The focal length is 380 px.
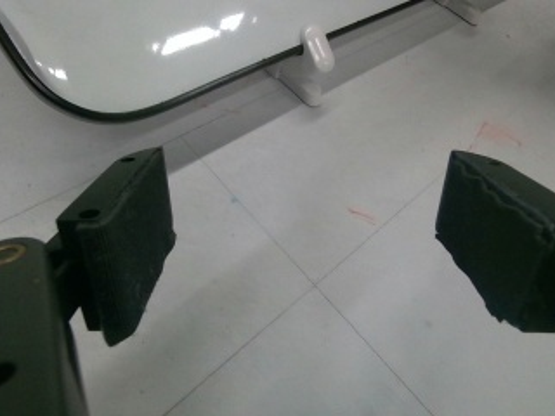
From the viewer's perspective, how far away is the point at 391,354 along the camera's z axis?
138 millimetres

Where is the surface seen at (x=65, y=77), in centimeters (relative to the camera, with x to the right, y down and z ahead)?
(-7.1, -4.4, 12.6)

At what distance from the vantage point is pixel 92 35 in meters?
0.129

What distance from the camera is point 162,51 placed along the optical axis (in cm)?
14.3

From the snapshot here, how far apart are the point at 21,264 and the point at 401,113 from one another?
19.6 centimetres

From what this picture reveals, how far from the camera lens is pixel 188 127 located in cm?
18.1

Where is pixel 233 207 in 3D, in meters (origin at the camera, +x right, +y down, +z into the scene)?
(-0.019, 0.000, 0.161)

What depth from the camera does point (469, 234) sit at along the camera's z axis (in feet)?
0.302

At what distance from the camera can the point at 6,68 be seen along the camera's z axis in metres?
0.181

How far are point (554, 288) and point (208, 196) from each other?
0.124m

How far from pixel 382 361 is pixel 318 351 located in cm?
2.4

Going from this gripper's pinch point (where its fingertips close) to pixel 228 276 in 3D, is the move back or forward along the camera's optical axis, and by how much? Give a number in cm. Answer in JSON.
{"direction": "forward", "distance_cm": 3.6}

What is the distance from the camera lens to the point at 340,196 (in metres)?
0.173

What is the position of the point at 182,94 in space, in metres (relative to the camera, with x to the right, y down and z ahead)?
(-0.037, -0.045, 0.149)

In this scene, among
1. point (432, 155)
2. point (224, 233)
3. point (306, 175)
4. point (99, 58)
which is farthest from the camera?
point (432, 155)

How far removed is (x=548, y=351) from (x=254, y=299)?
0.399ft

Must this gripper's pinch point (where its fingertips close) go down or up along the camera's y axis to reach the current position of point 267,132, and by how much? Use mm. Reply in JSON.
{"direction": "up", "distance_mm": 33}

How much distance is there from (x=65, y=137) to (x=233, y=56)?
0.082 metres

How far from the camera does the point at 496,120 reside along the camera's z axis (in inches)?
8.83

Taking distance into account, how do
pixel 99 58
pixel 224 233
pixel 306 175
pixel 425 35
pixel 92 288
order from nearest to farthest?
pixel 92 288 < pixel 99 58 < pixel 224 233 < pixel 306 175 < pixel 425 35

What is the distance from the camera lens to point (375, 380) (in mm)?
132

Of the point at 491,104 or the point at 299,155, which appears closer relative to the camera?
the point at 299,155

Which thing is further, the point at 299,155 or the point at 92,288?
the point at 299,155

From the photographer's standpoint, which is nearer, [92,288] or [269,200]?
[92,288]

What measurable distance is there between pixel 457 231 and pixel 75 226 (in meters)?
0.089

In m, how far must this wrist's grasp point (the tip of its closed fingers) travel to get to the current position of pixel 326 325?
0.060

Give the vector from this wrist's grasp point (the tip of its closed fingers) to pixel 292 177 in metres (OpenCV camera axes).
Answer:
(0.001, -0.010, 0.067)
